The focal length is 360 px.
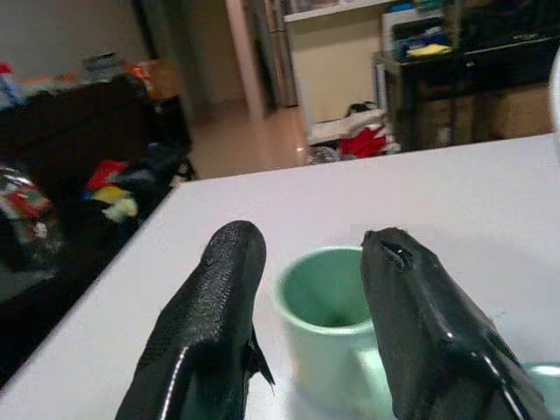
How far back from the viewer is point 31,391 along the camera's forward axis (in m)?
0.298

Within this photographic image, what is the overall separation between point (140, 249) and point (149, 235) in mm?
38

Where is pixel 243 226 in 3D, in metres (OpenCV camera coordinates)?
(-0.010, 0.004, 0.090)

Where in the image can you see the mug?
(328, 316)

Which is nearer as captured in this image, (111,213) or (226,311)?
(226,311)

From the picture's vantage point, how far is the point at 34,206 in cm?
126.5

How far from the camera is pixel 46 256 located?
0.982 m

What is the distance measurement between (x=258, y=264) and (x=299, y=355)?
161 mm

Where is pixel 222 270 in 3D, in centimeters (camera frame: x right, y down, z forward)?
(-1.2, 1.2, 6.9)

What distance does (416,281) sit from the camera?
0.224 feet

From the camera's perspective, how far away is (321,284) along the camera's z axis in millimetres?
267

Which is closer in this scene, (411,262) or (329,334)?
(411,262)

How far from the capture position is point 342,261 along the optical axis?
10.26 inches

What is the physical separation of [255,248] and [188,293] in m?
0.022

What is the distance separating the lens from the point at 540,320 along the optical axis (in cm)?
27.4

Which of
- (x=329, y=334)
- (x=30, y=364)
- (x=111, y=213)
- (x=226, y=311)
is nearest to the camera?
(x=226, y=311)

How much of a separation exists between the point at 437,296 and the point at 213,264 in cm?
4.2

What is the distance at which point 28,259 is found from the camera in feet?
3.262
